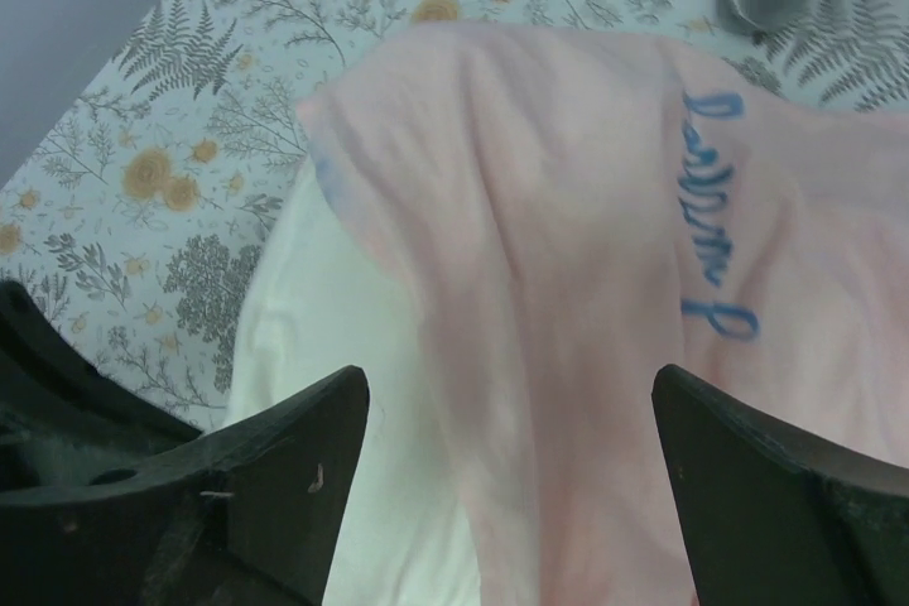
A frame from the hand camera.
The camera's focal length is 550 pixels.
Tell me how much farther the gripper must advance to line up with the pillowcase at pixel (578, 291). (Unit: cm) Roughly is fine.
Approx. 5 cm
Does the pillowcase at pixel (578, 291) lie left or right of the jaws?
Right
